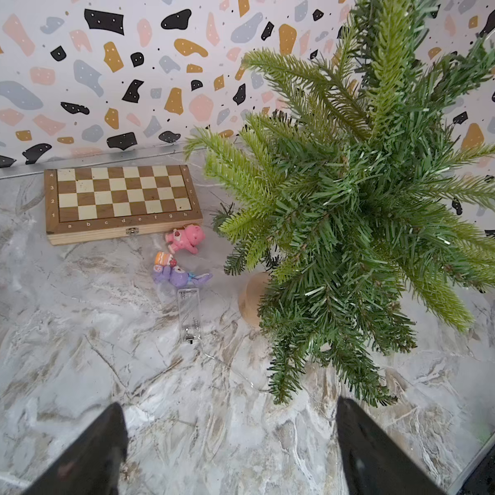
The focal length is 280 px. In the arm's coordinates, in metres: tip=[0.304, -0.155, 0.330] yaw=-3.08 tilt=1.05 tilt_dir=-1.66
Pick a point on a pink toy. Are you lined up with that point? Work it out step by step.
Pink toy: at (185, 238)
Going straight down, the gripper lands at: (170, 436)
Offset right in the image ≈ -0.010 m (as if seen from straight overhead; perspective puts the point's pixel right of the landing spot)
Offset up in the image ≈ 0.268 m
Image right, in the arm's axes = (cos(yaw), sin(yaw)) = (cos(-3.08), sin(-3.08)) = (-0.998, -0.062)
Image up, in the arm's axes = (-sin(yaw), cos(yaw)) = (0.062, -0.998)
Move = offset right × image right + offset up × image up = -0.010 × (-0.998, -0.062) + 0.268 × (0.062, -0.998) = (0.027, -0.267) m
New position = tip + move = (0.304, -0.155) + (0.027, -0.267) = (0.331, -0.422) m
Distance to move = √(0.027² + (-0.267)²) = 0.268 m
Lined up (within 0.02 m)? 0.268 ≥ 0.02, so no
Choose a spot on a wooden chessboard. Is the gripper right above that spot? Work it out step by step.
Wooden chessboard: at (102, 201)
Going straight down, the gripper lands at: (170, 436)
Offset right in the image ≈ -0.148 m
Offset up in the image ≈ 0.304 m
Image right, in the arm's axes = (cos(yaw), sin(yaw)) = (cos(-3.08), sin(-3.08)) = (-0.998, -0.062)
Image up, in the arm's axes = (-sin(yaw), cos(yaw)) = (0.062, -0.998)
Move = offset right × image right + offset up × image up = -0.148 × (-0.998, -0.062) + 0.304 × (0.062, -0.998) = (0.167, -0.294) m
New position = tip + move = (0.304, -0.155) + (0.167, -0.294) = (0.471, -0.449) m
Distance to move = √(0.167² + (-0.294)²) = 0.338 m
Lined up (within 0.02 m)? 0.338 ≥ 0.02, so no
